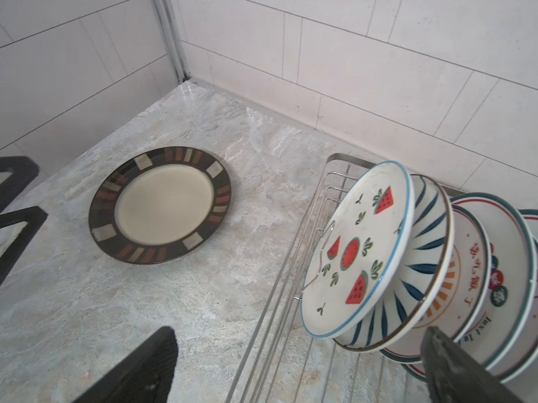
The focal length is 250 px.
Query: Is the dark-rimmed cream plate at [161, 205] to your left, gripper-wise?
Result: Yes
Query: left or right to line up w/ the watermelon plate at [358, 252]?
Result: Right
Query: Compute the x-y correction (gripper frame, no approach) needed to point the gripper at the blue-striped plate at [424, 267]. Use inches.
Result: Right: 4.9 inches, down: 2.7 inches
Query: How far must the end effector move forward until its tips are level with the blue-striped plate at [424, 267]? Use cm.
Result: Approximately 11.6 centimetres
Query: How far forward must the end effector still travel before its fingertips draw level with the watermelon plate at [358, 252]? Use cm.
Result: Approximately 16.8 centimetres
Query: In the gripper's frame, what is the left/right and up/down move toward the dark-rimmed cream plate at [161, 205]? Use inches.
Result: Left: 8.6 inches, down: 4.6 inches
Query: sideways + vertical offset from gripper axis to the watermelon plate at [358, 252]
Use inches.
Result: Right: 3.1 inches, down: 3.7 inches
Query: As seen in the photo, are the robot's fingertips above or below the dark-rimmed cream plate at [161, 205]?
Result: Below
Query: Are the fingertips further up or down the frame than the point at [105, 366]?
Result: Up
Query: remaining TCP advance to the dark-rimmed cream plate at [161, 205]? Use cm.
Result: Approximately 32.3 centimetres
